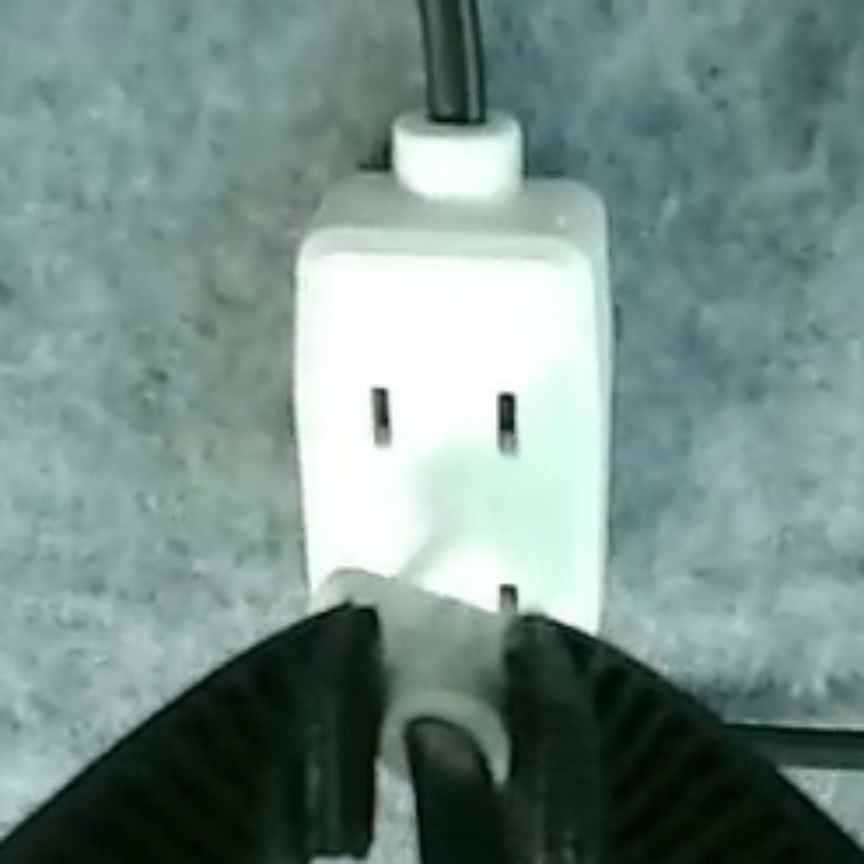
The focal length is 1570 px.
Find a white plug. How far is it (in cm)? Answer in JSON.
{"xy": [449, 271], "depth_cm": 14.1}
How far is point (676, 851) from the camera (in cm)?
9.9
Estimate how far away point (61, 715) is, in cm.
18.8
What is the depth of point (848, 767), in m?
0.177
